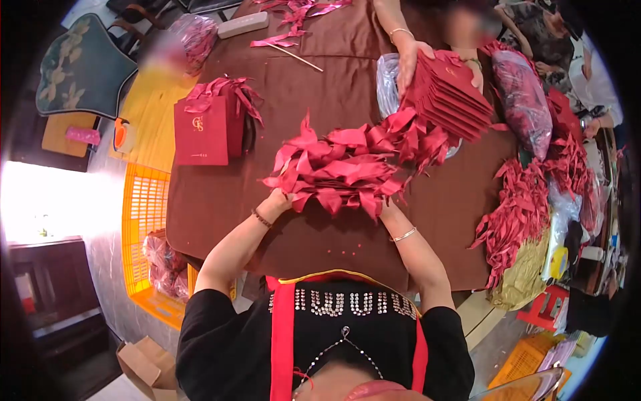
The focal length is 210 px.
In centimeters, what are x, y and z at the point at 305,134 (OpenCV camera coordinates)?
(-2.0, -9.0, 25.8)

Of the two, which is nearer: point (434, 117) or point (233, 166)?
point (434, 117)

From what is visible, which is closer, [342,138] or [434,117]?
[342,138]

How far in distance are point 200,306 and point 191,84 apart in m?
0.662

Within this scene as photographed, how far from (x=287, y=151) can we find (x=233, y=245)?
0.651 feet

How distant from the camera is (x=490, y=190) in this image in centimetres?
41.9

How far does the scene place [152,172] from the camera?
29.97 inches

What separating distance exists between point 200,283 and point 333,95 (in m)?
0.480

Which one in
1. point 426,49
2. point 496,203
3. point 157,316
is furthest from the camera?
point 157,316

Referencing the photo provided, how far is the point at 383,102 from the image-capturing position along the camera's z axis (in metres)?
0.396

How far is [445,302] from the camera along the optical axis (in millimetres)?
281

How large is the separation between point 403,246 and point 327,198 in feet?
0.628

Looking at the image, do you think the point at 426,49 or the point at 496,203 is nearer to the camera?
the point at 426,49

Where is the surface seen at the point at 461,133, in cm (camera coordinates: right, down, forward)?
(26.7, -13.2, 30.6)

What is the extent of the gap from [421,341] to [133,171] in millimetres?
1116

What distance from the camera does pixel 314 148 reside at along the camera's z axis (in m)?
0.251

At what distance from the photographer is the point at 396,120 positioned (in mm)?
338

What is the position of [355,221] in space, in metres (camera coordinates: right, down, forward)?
(0.072, 0.038, 0.423)

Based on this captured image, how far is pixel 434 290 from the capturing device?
1.002 feet

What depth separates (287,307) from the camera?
21.3 centimetres

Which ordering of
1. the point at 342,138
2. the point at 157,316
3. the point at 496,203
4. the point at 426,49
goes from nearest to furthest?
the point at 342,138 < the point at 426,49 < the point at 496,203 < the point at 157,316

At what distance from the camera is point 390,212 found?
0.371 m

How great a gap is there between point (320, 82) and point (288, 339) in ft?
1.633
